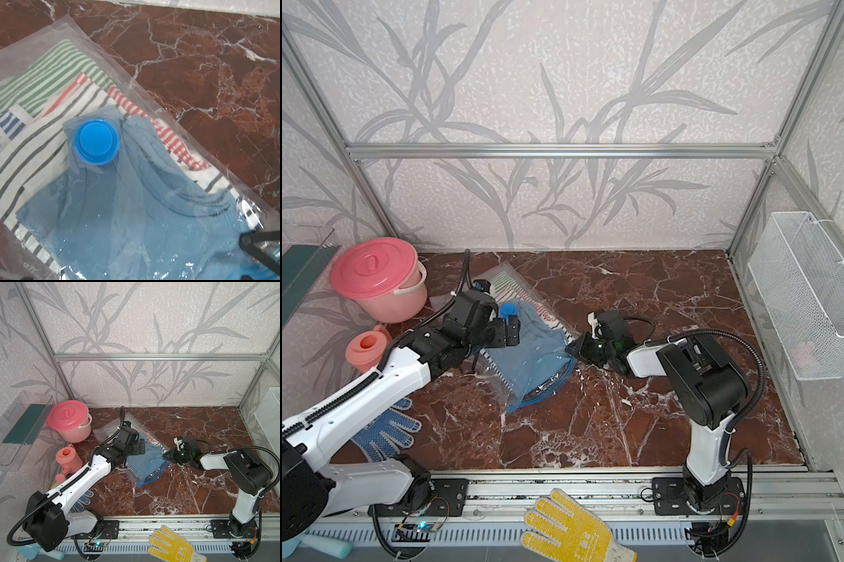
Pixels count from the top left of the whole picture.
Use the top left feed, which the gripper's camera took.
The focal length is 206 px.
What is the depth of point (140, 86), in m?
0.337
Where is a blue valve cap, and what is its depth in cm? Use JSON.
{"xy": [97, 141], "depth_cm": 24.2}
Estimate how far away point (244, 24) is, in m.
0.416
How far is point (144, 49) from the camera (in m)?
0.361
